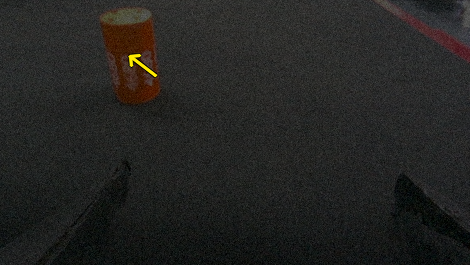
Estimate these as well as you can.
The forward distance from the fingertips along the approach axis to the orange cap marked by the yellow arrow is 8 in.
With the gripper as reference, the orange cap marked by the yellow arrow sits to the left.
